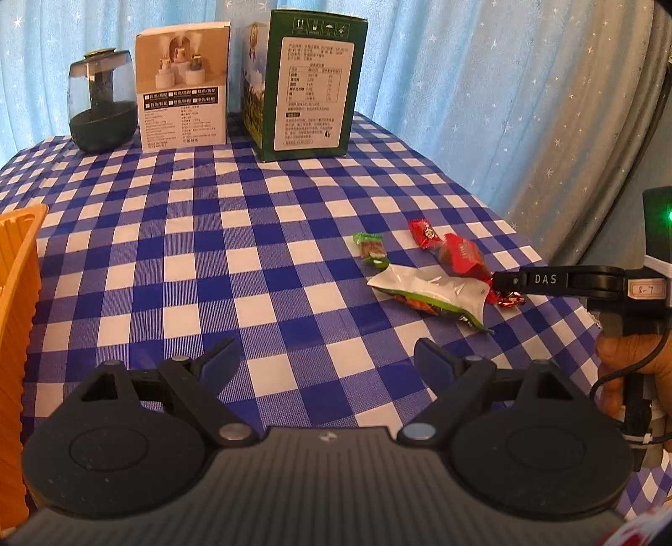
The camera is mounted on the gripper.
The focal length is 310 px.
How far away does point x=339, y=422 sit from the point where this was shot?
Answer:
7 inches
Let me check the distance from point x=464, y=349 to point x=101, y=296.
Answer:
12 inches
Tell me the distance between point x=339, y=422 and point x=75, y=247.
Answer:
11 inches
